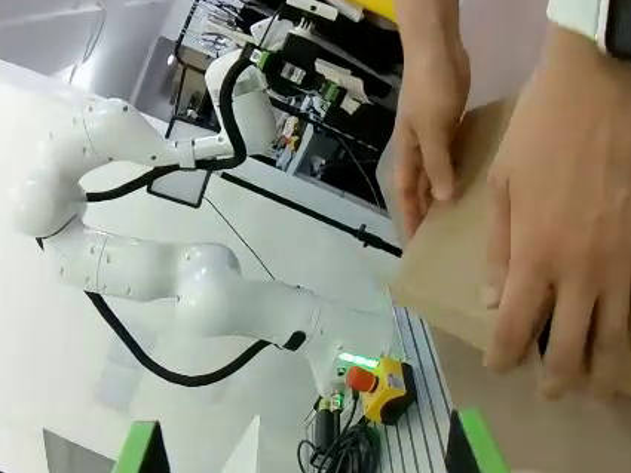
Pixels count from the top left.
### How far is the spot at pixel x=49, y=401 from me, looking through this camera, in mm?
about 2353mm

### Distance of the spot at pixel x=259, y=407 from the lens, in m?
about 2.237m

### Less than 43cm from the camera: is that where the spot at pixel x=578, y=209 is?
yes

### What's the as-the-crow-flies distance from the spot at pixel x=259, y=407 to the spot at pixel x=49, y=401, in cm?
about 108.5cm

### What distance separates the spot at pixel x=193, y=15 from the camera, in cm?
about 202.3cm

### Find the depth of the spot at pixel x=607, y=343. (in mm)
about 247mm

